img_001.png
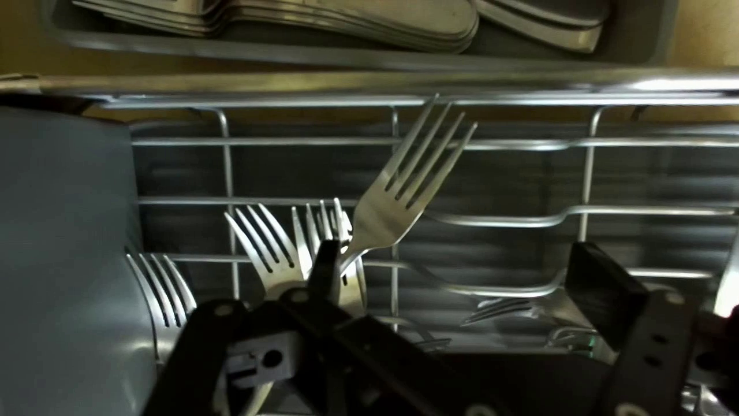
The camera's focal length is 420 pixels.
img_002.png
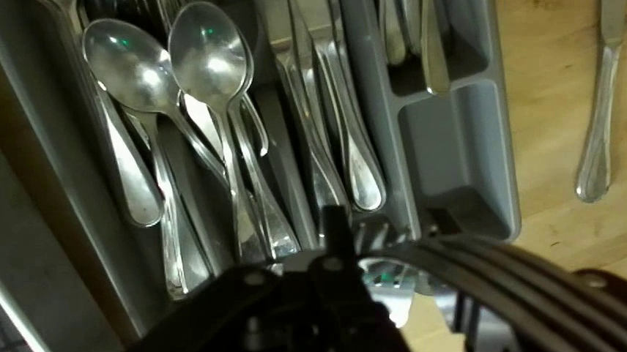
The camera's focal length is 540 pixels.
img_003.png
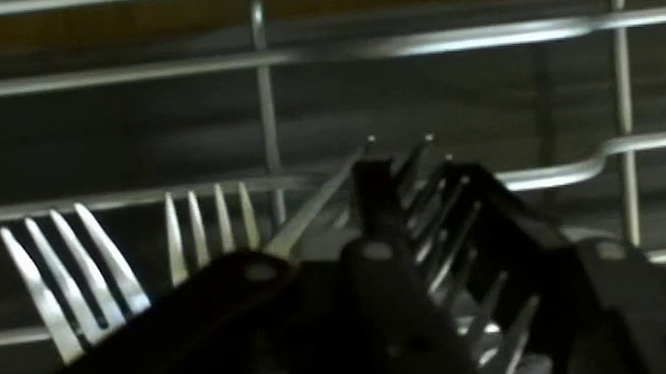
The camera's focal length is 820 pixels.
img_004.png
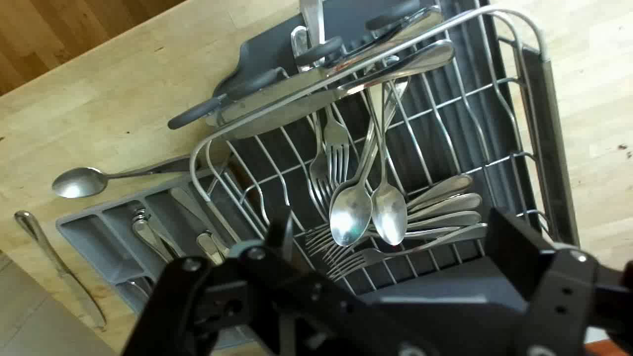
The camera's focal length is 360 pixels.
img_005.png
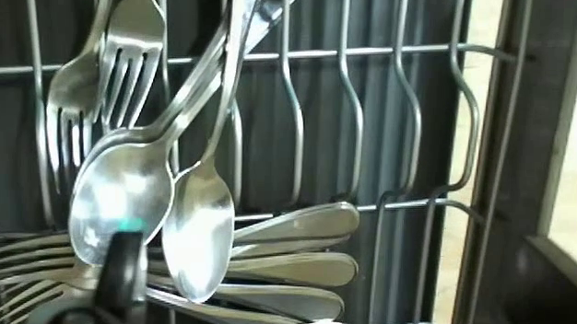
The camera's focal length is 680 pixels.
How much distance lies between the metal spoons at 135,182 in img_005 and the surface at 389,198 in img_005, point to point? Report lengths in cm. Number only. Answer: 15.8
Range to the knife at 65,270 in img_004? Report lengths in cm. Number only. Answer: 57.4
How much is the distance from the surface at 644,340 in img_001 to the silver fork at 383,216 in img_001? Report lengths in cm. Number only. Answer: 12.2
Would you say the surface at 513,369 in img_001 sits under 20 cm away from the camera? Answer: yes
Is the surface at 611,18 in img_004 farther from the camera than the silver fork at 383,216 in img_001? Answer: yes
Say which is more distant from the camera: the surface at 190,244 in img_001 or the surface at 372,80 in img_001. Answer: surface at 190,244 in img_001
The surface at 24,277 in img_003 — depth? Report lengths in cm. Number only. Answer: 20.1
